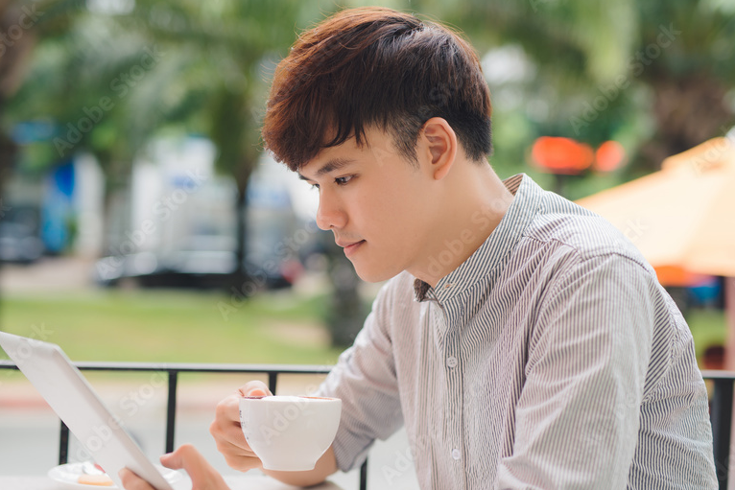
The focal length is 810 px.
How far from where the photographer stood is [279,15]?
26.9 ft

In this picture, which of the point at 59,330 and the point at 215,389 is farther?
the point at 59,330

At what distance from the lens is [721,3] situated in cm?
618

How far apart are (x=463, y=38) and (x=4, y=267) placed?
85.0 feet

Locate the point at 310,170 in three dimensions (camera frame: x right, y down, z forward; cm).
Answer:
(-9, -12, 132)

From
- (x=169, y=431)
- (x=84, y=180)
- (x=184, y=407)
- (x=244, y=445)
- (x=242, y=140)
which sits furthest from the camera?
(x=84, y=180)

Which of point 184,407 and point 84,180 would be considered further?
point 84,180

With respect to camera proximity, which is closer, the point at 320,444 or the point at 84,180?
the point at 320,444

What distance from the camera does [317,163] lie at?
1.30 m

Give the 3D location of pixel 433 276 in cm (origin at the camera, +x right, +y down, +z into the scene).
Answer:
(12, 6, 143)

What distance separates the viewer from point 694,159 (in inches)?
172

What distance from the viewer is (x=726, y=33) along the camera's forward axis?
10153 mm

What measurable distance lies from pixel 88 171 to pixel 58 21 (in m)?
20.3

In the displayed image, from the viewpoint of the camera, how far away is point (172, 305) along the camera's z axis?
56.7 ft

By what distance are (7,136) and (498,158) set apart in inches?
462

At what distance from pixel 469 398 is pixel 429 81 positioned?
531 mm

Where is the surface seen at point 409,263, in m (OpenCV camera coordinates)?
(0.07, 0.03, 1.37)

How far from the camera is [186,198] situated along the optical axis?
27418 mm

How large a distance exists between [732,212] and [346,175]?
9.67 feet

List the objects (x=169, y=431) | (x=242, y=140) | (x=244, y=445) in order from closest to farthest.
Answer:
(x=244, y=445) < (x=169, y=431) < (x=242, y=140)

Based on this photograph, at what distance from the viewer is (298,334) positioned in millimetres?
14383

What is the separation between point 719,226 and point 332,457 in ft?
8.78

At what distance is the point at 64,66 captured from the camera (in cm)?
1312
